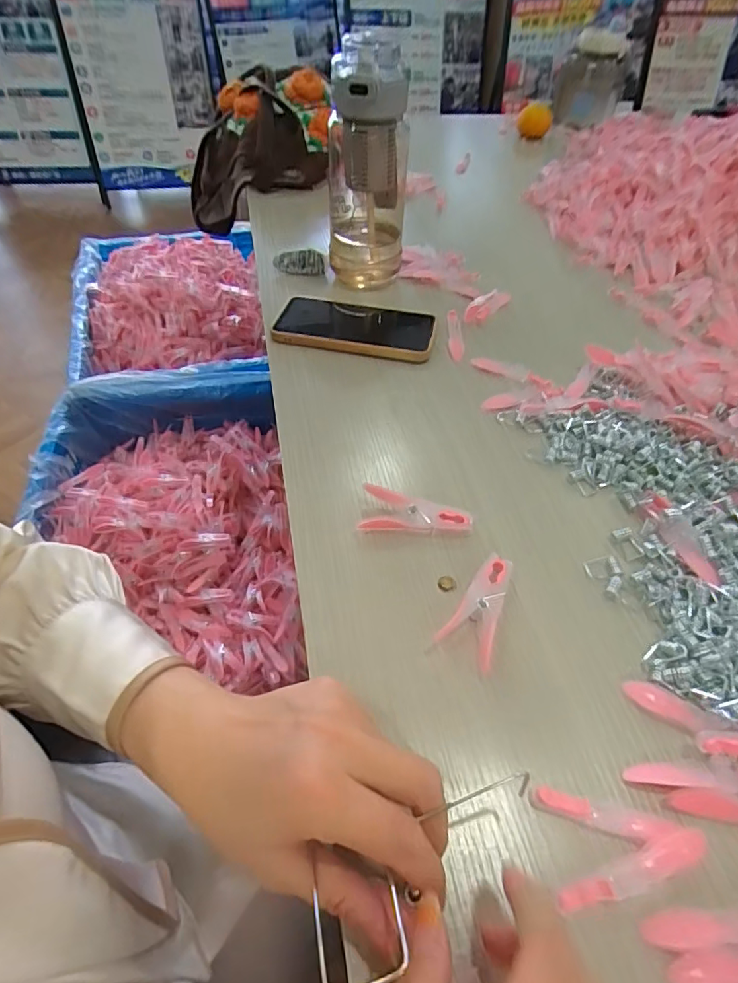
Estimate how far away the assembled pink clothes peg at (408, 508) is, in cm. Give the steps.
Edges: (370, 515), (471, 530)
Real span across the view ~ 7.2 cm
Span in pixels = sqrt((471 - 370)**2 + (530 - 515)**2) = 102 px
Focal length ~ 520 px
Depth = focal length * real span / span in pixels = 520 * 7.2 / 102 = 36.7 cm
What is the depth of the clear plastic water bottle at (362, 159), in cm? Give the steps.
Edges: (367, 31), (367, 289)
Real span across the view ~ 26.0 cm
Span in pixels = 289 - 31 = 258 px
Depth = focal length * real span / span in pixels = 520 * 26.0 / 258 = 52.4 cm
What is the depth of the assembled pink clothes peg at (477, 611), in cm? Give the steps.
Edges: (492, 555), (440, 643)
Real span across the view ~ 6.3 cm
Span in pixels = sqrt((492 - 440)**2 + (643 - 555)**2) = 102 px
Depth = focal length * real span / span in pixels = 520 * 6.3 / 102 = 32.1 cm
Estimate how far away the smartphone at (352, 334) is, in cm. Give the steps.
Edges: (275, 320), (433, 343)
Real span across the view ~ 16.1 cm
Span in pixels = sqrt((433 - 275)**2 + (343 - 320)**2) = 160 px
Depth = focal length * real span / span in pixels = 520 * 16.1 / 160 = 52.3 cm
